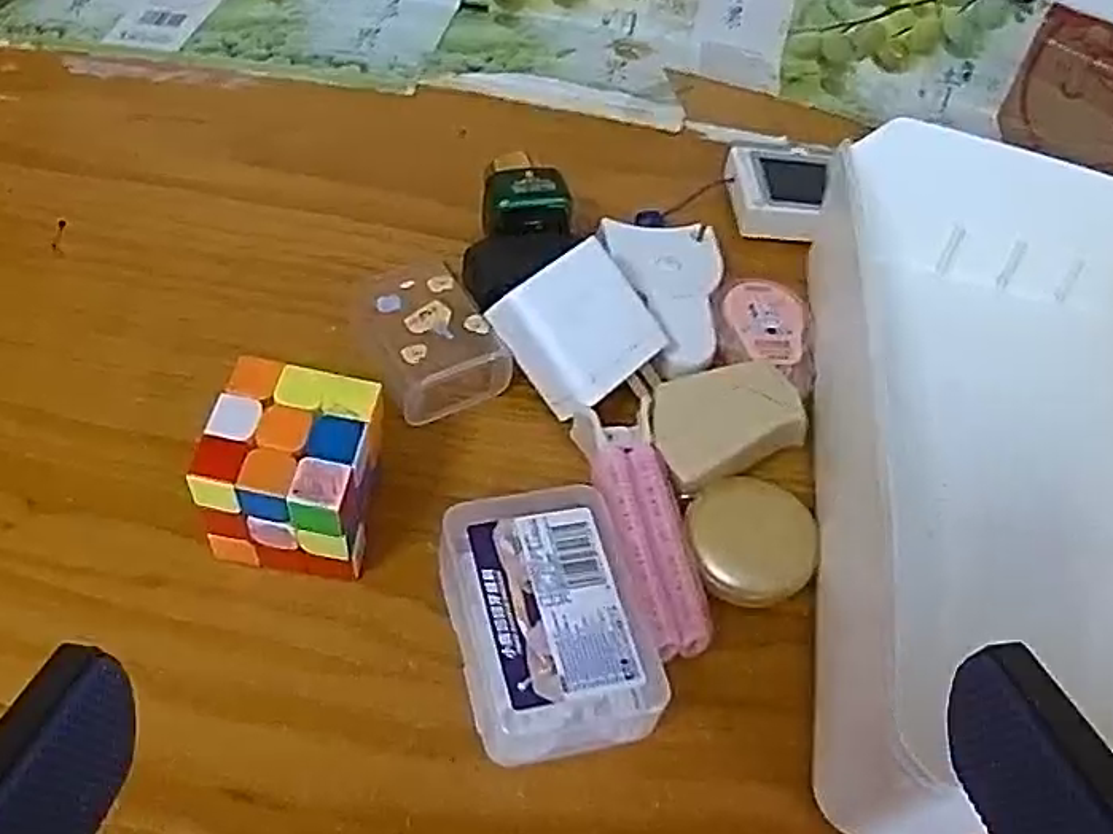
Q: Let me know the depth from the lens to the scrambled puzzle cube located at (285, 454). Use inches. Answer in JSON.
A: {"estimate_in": 12.6}
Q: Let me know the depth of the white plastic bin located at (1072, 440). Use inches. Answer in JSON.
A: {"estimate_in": 16.9}
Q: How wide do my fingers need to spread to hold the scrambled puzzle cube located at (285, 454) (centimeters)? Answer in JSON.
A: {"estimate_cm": 6.2}
